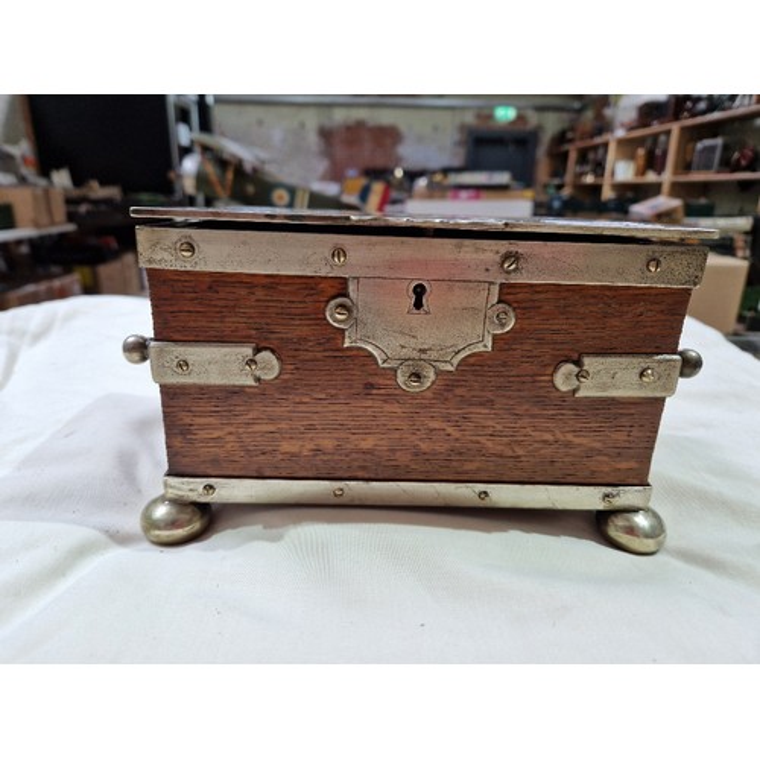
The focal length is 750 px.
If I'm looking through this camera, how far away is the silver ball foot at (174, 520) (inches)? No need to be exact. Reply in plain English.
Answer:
In camera coordinates, the silver ball foot at (174, 520) has a depth of 12 inches.
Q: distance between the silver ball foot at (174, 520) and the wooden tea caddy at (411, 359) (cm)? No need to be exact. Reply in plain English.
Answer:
Taking depth into account, the silver ball foot at (174, 520) and the wooden tea caddy at (411, 359) are 12 centimetres apart.
